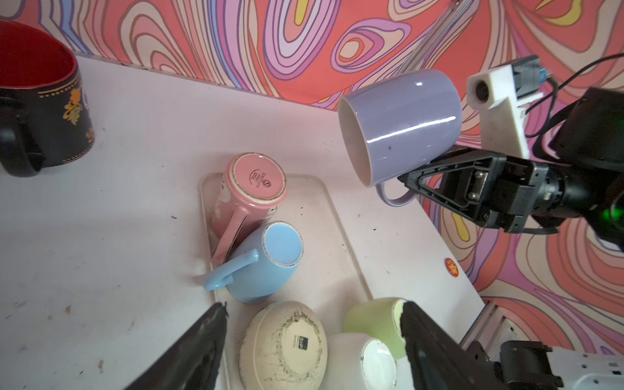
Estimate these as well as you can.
### To stretch a string straight from the camera to one object, which needs the longer string, the pale green mug at (373, 317) or the lavender mug at (399, 117)? Return JSON.
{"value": "the pale green mug"}

### Suppose the image is mirrored top-to-bottom; is the lavender mug at (399, 117) then positioned higher in it than the white mug at (360, 360)? Return JSON.
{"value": "no"}

